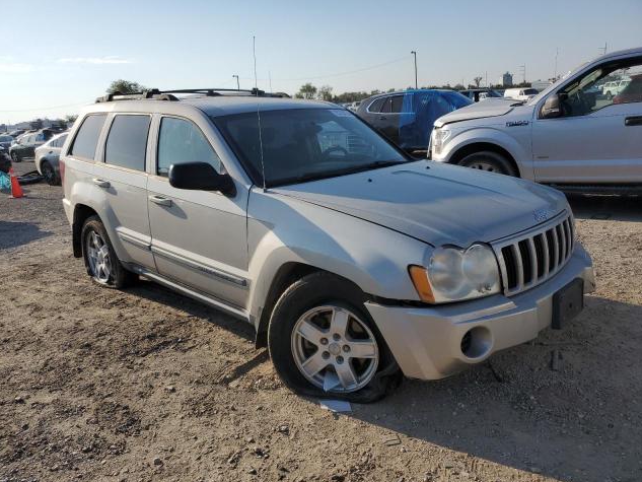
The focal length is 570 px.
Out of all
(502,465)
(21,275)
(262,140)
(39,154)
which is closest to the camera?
(502,465)

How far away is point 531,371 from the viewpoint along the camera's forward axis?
134 inches

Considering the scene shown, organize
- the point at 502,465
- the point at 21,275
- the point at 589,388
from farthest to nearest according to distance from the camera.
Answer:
the point at 21,275, the point at 589,388, the point at 502,465

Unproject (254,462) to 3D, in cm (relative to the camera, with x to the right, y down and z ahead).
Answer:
(-33, 108, 278)

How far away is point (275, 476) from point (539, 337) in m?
2.11

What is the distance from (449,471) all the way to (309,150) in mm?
2255

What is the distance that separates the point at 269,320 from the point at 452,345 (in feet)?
3.79

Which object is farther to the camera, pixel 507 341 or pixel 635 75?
pixel 635 75

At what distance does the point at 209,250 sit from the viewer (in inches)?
148

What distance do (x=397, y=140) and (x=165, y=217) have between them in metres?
9.73

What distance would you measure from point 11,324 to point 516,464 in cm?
411

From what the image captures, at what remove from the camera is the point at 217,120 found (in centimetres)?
384

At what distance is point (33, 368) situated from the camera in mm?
3917

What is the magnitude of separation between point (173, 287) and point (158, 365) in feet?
2.25

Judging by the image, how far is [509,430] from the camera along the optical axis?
114 inches

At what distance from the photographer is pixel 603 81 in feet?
22.1

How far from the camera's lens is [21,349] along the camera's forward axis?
4.25 m

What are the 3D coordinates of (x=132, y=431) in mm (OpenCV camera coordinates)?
(-1026, 1037, 3096)

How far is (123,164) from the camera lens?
4.67 m

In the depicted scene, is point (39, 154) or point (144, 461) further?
point (39, 154)

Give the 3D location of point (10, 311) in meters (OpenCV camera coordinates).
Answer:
(-2.78, 0.63, 5.10)

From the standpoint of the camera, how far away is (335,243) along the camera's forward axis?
2959mm

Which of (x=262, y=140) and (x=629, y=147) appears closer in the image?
(x=262, y=140)
